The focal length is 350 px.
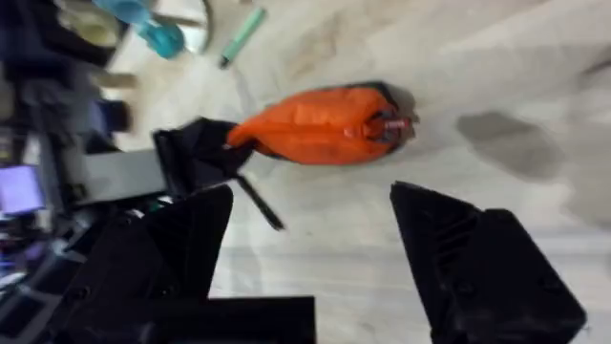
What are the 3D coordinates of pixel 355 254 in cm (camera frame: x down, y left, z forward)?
(11.3, -5.9, 44.9)

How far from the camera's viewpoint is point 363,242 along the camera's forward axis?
17.14 inches

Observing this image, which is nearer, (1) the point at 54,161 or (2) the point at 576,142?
(2) the point at 576,142

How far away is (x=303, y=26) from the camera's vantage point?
0.444 m

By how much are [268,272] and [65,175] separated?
1.115 feet

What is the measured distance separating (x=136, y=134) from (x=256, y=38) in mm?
619

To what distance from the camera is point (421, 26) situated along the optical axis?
33.4 cm

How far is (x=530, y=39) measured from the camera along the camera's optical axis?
0.274 metres

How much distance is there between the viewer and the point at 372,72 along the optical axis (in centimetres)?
38.2

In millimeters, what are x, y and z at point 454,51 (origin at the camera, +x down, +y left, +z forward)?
(-105, -132, 316)

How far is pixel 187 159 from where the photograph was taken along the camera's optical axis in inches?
18.22

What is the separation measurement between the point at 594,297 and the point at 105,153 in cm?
53.5

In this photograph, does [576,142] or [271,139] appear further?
[271,139]

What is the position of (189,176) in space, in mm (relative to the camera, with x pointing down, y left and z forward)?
(12, 159, 462)

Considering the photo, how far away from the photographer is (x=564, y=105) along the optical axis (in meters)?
0.265

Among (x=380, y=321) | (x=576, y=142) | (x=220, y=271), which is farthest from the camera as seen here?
(x=220, y=271)

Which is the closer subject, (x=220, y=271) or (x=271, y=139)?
(x=271, y=139)

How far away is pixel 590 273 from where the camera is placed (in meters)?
0.271

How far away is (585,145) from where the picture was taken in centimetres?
26.0

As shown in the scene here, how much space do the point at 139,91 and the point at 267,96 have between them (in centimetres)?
53.3

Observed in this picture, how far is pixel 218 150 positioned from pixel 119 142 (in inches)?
31.13

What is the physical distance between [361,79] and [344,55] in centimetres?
3.7

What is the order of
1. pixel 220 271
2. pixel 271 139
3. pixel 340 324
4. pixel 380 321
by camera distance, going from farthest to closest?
pixel 220 271 > pixel 340 324 > pixel 380 321 > pixel 271 139
